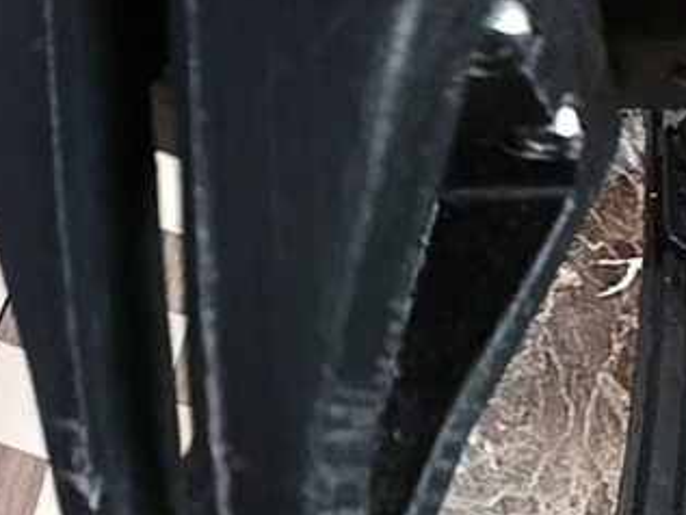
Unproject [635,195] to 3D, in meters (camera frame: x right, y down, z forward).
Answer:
(0.190, -0.039, 0.458)

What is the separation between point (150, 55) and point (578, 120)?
4.3 cm

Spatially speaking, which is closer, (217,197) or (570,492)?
(217,197)

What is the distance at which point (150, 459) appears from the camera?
0.063 metres

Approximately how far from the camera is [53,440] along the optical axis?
0.060 metres

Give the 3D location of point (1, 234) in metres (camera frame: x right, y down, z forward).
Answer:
(-0.029, -0.002, 0.059)

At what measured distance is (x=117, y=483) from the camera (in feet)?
0.198

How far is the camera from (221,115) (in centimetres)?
4.9

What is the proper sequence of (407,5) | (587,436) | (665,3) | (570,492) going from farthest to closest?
(587,436)
(570,492)
(665,3)
(407,5)

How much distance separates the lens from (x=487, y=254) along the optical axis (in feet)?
0.260

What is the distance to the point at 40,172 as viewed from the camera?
5.6cm

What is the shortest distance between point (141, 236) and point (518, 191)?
42mm

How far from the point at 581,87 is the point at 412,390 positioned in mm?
35

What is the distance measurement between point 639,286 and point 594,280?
3.9 centimetres

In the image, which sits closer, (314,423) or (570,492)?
(314,423)

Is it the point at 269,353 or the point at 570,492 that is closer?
the point at 269,353

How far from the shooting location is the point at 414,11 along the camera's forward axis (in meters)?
0.044

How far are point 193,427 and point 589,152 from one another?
0.172 ft

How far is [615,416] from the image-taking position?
0.352 m

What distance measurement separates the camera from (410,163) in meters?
0.048

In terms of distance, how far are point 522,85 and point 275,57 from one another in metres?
0.026

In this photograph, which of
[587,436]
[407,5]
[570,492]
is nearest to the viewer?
[407,5]

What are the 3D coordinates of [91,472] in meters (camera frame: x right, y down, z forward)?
(-0.021, 0.019, 0.059)
